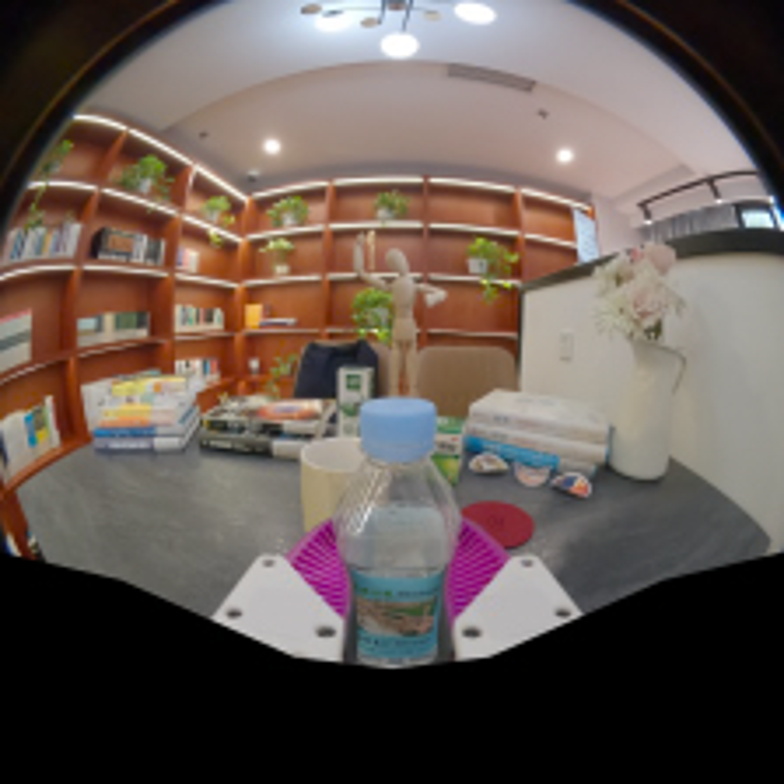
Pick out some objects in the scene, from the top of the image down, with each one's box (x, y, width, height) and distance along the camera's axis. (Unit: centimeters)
green potted plant: [374, 189, 36, 31]; 222.3 cm
green potted plant: [266, 196, 42, 32]; 222.7 cm
green potted plant: [203, 196, 31, 52]; 188.4 cm
wooden mannequin figure: [354, 231, 94, 165]; 46.2 cm
green potted plant: [469, 238, 49, 63]; 222.4 cm
green potted plant: [259, 238, 35, 38]; 228.0 cm
beige chair: [416, 346, 102, 70]; 116.5 cm
green potted plant: [262, 354, 36, 45]; 251.7 cm
green and white box: [336, 368, 38, 70]; 50.3 cm
book: [469, 388, 140, 56]; 43.8 cm
book: [466, 420, 143, 46]; 38.8 cm
book: [462, 434, 136, 42]; 49.5 cm
red round coaster: [462, 500, 74, 50]; 29.8 cm

